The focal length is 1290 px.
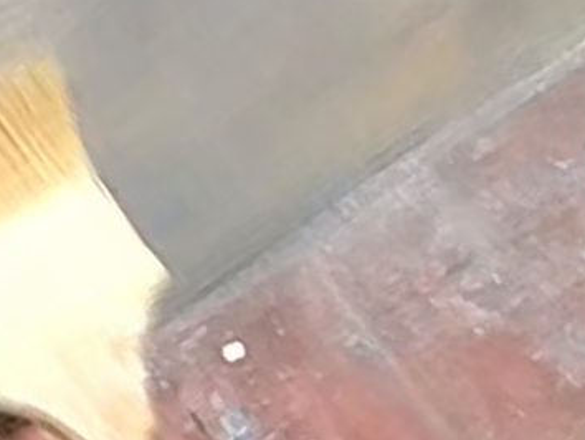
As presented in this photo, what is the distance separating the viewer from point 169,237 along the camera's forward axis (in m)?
0.515

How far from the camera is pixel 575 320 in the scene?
57.1 cm

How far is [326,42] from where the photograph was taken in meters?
0.477

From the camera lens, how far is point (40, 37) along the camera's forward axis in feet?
1.228

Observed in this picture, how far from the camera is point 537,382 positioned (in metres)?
0.559

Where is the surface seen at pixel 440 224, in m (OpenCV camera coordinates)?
(0.068, 0.002, 0.591)

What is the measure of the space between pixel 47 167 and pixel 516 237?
264 millimetres

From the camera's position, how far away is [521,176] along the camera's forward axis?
602 mm

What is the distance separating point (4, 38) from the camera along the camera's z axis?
36.5 centimetres

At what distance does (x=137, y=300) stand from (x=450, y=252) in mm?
233

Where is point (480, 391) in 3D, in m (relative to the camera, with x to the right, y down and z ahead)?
(0.082, 0.075, 0.559)

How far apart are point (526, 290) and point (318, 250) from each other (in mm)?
96

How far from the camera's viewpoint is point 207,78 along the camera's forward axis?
450mm

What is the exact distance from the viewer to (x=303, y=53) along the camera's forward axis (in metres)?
0.475

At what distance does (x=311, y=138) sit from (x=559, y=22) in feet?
0.469

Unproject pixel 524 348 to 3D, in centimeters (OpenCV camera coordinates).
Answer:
(10.3, 5.7, 56.6)
